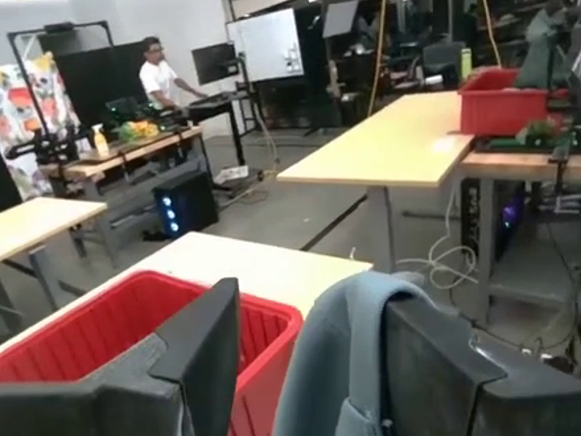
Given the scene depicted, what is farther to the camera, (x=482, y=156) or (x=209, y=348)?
(x=482, y=156)

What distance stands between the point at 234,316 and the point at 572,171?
5.868 feet

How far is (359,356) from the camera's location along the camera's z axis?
9.2 centimetres

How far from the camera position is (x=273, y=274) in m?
1.213

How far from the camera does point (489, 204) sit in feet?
6.141

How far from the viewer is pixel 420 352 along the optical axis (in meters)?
0.075

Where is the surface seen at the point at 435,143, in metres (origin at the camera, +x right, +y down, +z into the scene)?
(0.697, -0.362, 2.137)

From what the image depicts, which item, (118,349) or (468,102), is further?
(468,102)

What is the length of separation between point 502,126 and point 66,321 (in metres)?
1.919

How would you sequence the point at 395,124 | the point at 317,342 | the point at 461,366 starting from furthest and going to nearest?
the point at 395,124, the point at 317,342, the point at 461,366

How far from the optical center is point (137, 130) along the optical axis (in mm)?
3658

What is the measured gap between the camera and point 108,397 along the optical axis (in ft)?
0.118

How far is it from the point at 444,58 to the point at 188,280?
14.458ft

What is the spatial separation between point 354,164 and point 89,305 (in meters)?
1.508

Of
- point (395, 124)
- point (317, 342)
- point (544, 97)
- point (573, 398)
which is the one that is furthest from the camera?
point (395, 124)

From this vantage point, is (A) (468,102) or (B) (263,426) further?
(A) (468,102)

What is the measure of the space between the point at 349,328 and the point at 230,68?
464.2 centimetres

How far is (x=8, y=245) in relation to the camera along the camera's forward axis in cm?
195.2

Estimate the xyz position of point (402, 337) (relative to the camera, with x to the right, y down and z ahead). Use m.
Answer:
(0.021, 0.022, 0.081)

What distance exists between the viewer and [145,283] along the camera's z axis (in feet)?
2.882

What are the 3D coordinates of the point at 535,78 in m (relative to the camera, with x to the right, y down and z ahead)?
(1.018, -0.581, 1.859)

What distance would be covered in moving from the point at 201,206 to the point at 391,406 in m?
3.481

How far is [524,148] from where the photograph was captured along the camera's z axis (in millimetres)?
1853
